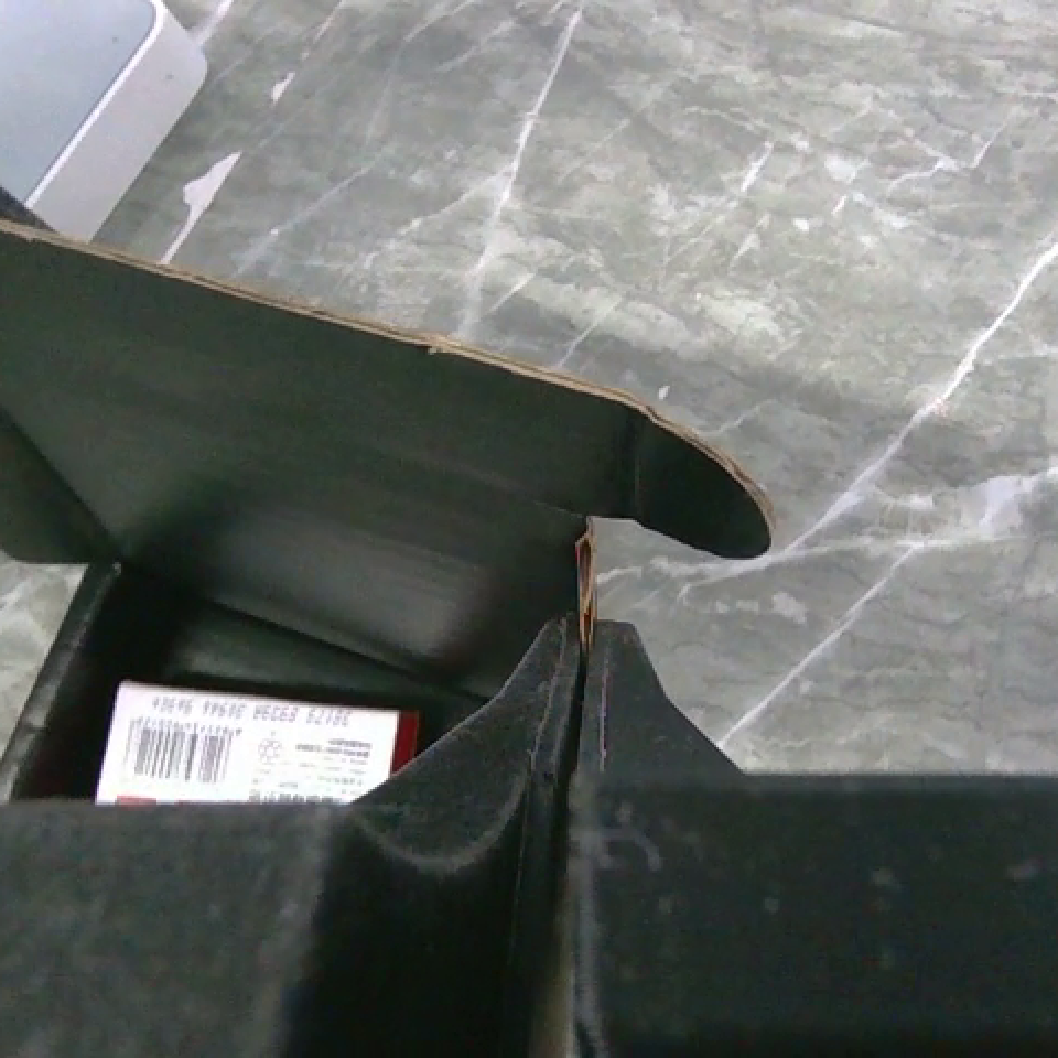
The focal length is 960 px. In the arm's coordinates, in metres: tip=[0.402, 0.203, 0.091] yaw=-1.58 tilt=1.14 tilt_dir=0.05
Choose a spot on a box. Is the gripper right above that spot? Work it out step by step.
Box: pixel (320, 483)
Where the gripper would land: (656, 694)
Offset right in the image: about -0.045 m
Offset up in the image: about 0.027 m
Image right, in the arm's axes = (cos(yaw), sin(yaw)) = (cos(-1.58), sin(-1.58)) = (-0.009, -1.000)
Image up, in the arm's axes = (-sin(yaw), cos(yaw)) = (1.000, -0.009)
Move = offset right * image right + offset up * image up = -0.045 * (-0.009, -1.000) + 0.027 * (1.000, -0.009) = (0.027, 0.045) m
Target = tip + move = (0.402, 0.203) + (0.027, 0.045) = (0.429, 0.248) m
Distance to move = sqrt(0.027^2 + 0.045^2) = 0.052 m
Lined up (within 0.02 m)? 0.052 >= 0.02, so no
